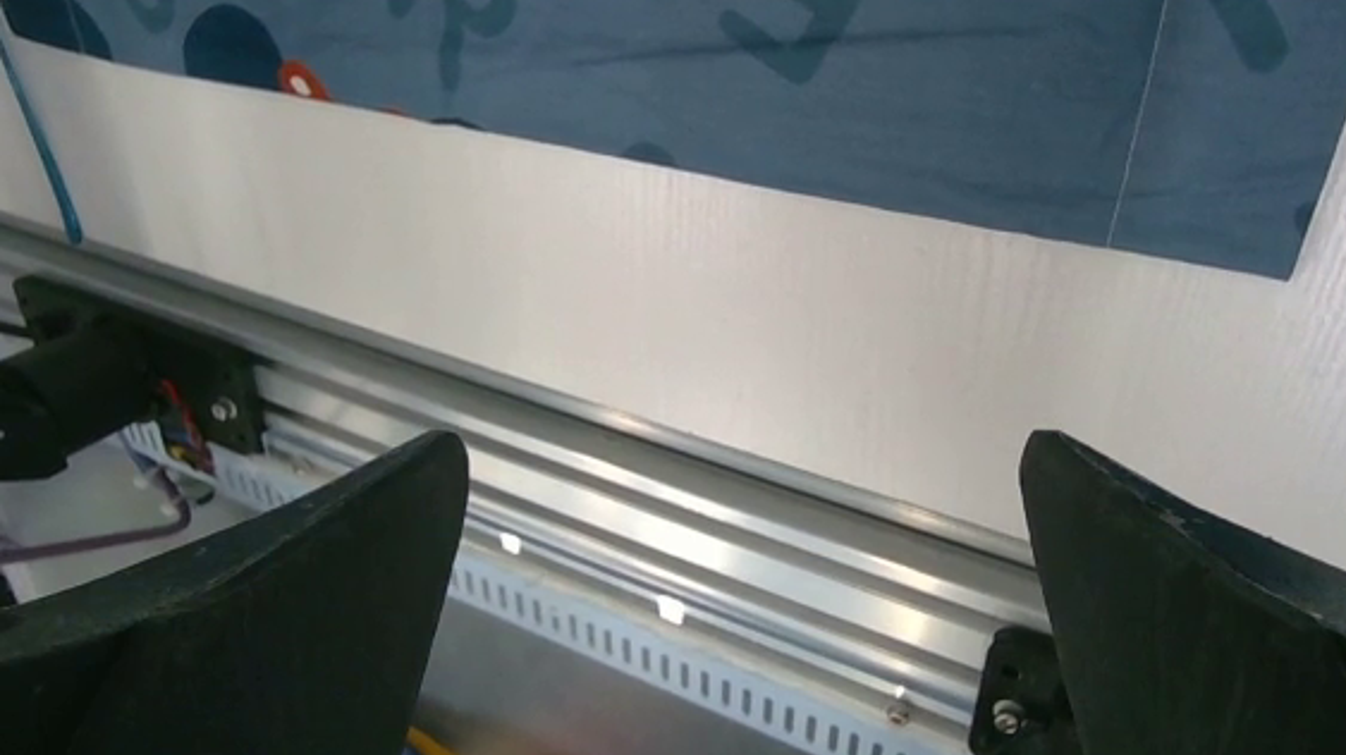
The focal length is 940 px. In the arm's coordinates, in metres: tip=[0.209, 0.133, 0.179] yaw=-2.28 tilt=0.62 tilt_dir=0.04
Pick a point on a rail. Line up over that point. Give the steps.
Rail: pixel (718, 526)
Where the gripper would land: (985, 176)
Error right in the picture: about -0.100 m
Error up in the picture: about -0.175 m
Picture right, in the arm's axes = (cos(yaw), sin(yaw)) = (cos(-2.28), sin(-2.28)) = (-0.651, -0.759)
Picture up, in the arm's axes = (-sin(yaw), cos(yaw)) = (0.759, -0.651)
Move = error right * picture right + error up * picture up = -0.100 * (-0.651, -0.759) + (-0.175) * (0.759, -0.651) = (-0.068, 0.190) m
Target = tip + move = (0.209, 0.133) + (-0.068, 0.190) = (0.141, 0.323) m
Length of the move = sqrt((-0.068)^2 + 0.190^2) = 0.202 m
Lined up before moving (within 0.02 m)? 0.202 >= 0.02, so no
